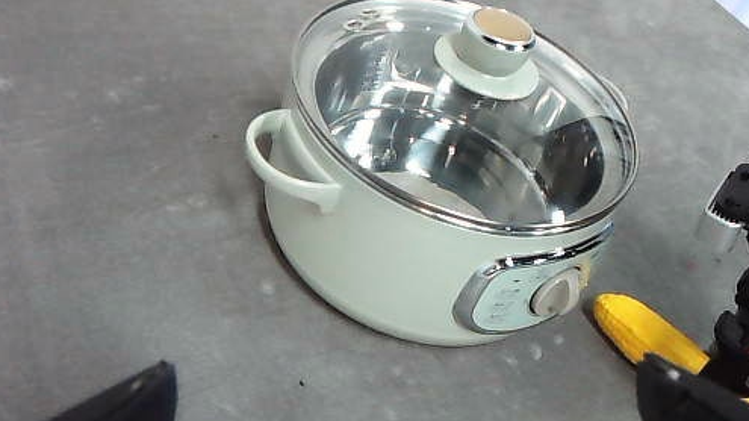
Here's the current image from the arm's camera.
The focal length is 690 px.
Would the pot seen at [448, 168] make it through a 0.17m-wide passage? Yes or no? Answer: No.
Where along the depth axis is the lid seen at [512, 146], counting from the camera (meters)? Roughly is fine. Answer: Looks like 0.56m.
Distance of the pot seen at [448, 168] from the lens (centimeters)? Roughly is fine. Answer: Its depth is about 58cm.
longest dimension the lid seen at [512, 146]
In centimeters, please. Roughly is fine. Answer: About 24cm, I think.
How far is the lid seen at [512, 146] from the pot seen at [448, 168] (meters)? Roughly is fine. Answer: It comes to 0.06m.
